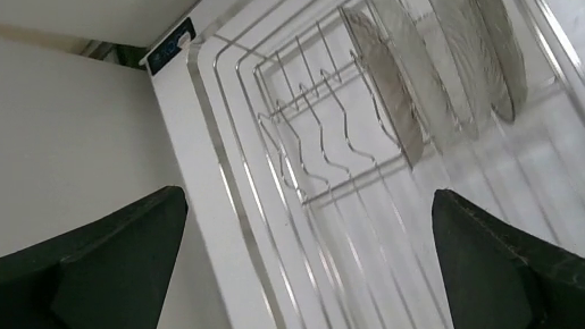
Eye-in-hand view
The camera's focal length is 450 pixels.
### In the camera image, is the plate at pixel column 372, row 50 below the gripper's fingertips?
No.

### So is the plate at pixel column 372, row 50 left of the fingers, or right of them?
Right.

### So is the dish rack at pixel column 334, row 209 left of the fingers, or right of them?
Right.

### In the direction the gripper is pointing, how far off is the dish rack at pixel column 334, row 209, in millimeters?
Approx. 179 millimeters.

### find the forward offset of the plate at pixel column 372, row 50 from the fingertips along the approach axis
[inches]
Approx. 6.7 inches.

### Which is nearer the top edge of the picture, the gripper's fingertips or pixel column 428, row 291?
The gripper's fingertips.

